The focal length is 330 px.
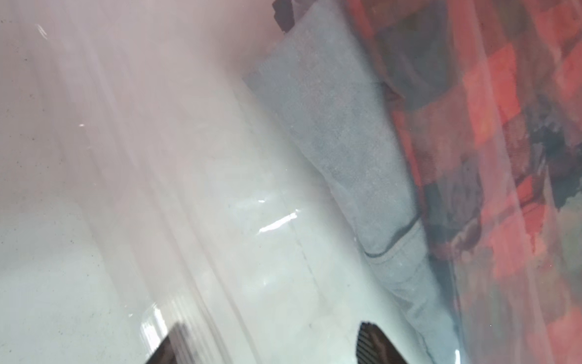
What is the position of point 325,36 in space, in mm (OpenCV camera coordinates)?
(16, -67, 157)

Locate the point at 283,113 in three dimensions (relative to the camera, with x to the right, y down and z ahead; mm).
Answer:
(-5, -35, 175)

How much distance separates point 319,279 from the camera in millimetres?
218

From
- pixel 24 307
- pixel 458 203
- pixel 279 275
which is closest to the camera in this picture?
pixel 24 307

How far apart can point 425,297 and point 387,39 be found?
142 millimetres

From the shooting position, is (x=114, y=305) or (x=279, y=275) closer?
(x=114, y=305)

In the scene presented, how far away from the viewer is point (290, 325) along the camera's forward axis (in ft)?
0.673

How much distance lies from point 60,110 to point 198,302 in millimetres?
119

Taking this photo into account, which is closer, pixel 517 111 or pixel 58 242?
pixel 58 242

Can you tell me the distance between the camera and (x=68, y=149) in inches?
6.41

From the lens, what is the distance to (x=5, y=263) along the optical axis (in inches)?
5.74

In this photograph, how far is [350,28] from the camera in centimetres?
15.7

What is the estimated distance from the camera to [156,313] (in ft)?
0.565

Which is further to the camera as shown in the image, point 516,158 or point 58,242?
point 516,158

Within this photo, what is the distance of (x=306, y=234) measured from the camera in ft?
0.715

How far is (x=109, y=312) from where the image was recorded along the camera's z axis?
6.41 inches

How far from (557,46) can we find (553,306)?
0.147 meters

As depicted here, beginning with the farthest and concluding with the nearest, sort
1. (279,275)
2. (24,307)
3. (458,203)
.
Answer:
(279,275) → (458,203) → (24,307)

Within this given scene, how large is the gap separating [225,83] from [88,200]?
0.331 ft

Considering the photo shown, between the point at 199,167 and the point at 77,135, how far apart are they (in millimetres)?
65

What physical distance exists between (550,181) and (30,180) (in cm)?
28.2

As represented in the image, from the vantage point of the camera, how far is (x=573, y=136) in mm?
205

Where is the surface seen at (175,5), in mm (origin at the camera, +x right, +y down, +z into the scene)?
(-73, -105, 198)
